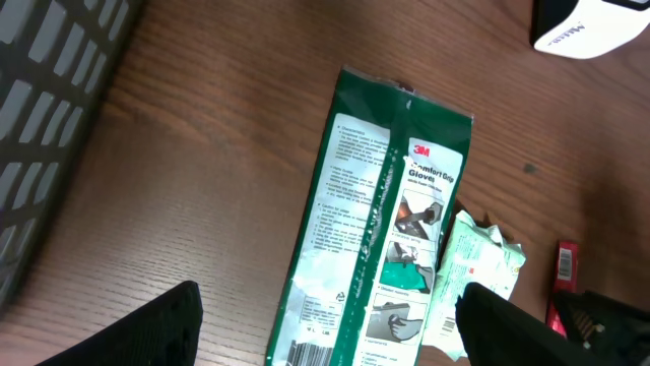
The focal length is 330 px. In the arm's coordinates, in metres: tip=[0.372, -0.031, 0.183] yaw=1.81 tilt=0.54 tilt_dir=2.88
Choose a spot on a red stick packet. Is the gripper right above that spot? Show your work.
Red stick packet: at (565, 283)
Spot straight below the gripper: (262, 226)
Offset right in the image ≈ 0.320 m
Offset up in the image ≈ -0.067 m
Image right, in the arm's axes = (cos(yaw), sin(yaw)) = (cos(1.81), sin(1.81)) = (-0.237, 0.972)
Image up, in the arm's axes = (-sin(yaw), cos(yaw)) = (-0.972, -0.237)
Move = offset right · image right + offset up · image up = 0.320 · (-0.237, 0.972) + (-0.067) · (-0.972, -0.237) = (-0.011, 0.327) m
Target = tip + move = (0.372, -0.031) + (-0.011, 0.327) = (0.361, 0.296) m
Length of the move = √((-0.011)² + 0.327²) = 0.327 m
Lined up (within 0.02 m)? 0.327 ≥ 0.02, so no
